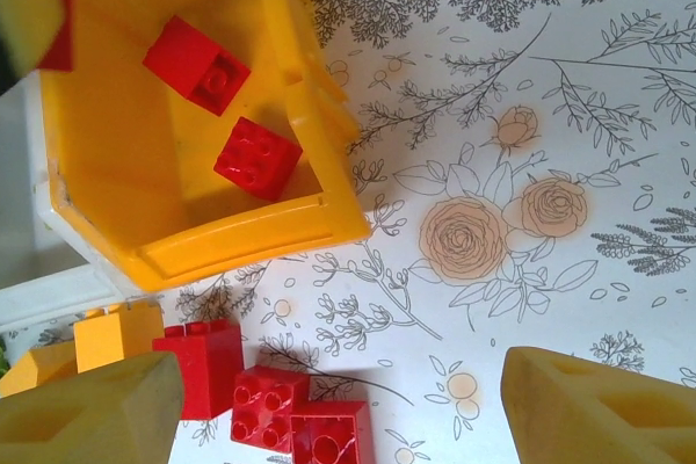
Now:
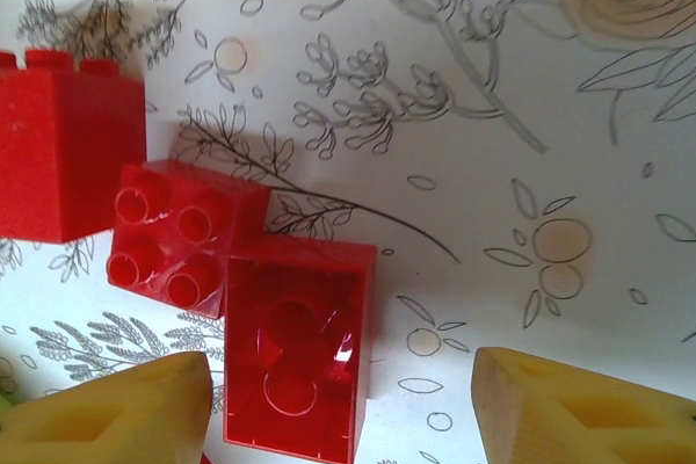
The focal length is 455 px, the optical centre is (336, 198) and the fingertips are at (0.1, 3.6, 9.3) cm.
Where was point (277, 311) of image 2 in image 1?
[318, 444]
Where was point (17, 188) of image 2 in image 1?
[191, 392]
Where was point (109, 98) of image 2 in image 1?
[226, 340]
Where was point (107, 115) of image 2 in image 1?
[226, 349]
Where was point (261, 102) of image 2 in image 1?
[300, 330]
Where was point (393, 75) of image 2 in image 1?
[361, 309]
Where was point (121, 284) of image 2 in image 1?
[238, 439]
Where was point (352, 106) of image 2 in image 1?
[344, 327]
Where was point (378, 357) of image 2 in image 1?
out of view
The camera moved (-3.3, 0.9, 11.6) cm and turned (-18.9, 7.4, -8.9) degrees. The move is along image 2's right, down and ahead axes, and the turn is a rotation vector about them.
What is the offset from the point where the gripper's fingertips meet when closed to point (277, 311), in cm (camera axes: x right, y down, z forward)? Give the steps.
In image 1: (318, 444)
Lens distortion: too large to triangulate
Estimated depth: about 10.3 cm
Right of the camera = (x - centre x) * depth / focal length = (277 - 336) * 10.3 / 455 = -1.3 cm
Down from the camera = (y - centre y) * depth / focal length = (311 - 198) * 10.3 / 455 = 2.6 cm
From the fingertips = (right, down, depth) - fingertips = (-1.3, 2.6, 10.3) - (0.1, 3.6, 9.3) = (-1.4, -1.0, 1.0) cm
Between the fingers? maybe
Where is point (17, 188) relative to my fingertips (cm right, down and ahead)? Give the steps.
In image 1: (191, 392)
Lens distortion: small
Without the rotation = (191, 392) rotated by (18.9, -7.4, 8.9) degrees = (120, 209)
Disparity in x = 120 - 17 = 103 px
Pixels from centre = 120 - 336 = -216 px
Depth = (focal length * move right - pixels from centre * move ahead) / disparity = (455 * (-3.3) - (-216) * 11.6) / 103 = (-1501.5 - (-2505.6)) / 103 = 1004.1 / 103 = 9.7 cm
Right of the camera = (x - centre x) * depth / focal length = (17 - 336) * 9.7 / 455 = -6.8 cm
Down from the camera = (y - centre y) * depth / focal length = (188 - 198) * 9.7 / 455 = -0.2 cm
From the fingertips = (right, down, depth) - fingertips = (-6.8, -0.2, 9.7) - (0.1, 3.6, 9.3) = (-6.9, -3.8, 0.4) cm
Between the fingers? no
